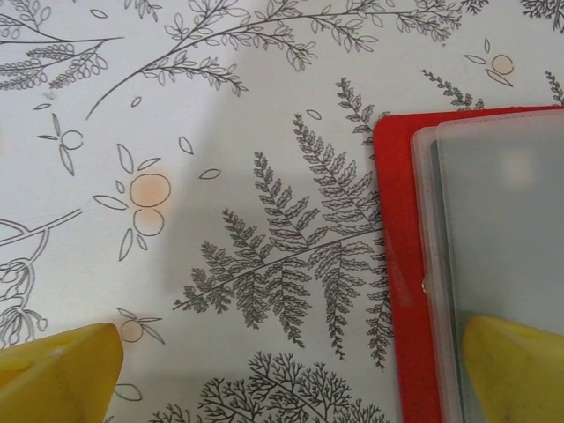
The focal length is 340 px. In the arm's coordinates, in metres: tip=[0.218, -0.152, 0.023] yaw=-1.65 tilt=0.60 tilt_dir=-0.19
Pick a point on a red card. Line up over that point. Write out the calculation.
Red card: pixel (394, 131)
Where the gripper would land: (288, 329)
Error right in the picture ≈ 0.035 m
Error up in the picture ≈ 0.061 m
Picture right, in the arm's axes = (cos(yaw), sin(yaw)) = (cos(-1.65), sin(-1.65)) = (-0.079, -0.997)
Picture up, in the arm's axes = (-sin(yaw), cos(yaw)) = (0.997, -0.079)
Move = error right × picture right + error up × picture up = 0.035 × (-0.079, -0.997) + 0.061 × (0.997, -0.079) = (0.058, -0.040) m
Target = tip + move = (0.218, -0.152) + (0.058, -0.040) = (0.276, -0.192) m
Distance to move = √(0.058² + (-0.040)²) = 0.070 m
Lined up before moving (within 0.02 m)? 0.070 ≥ 0.02, so no
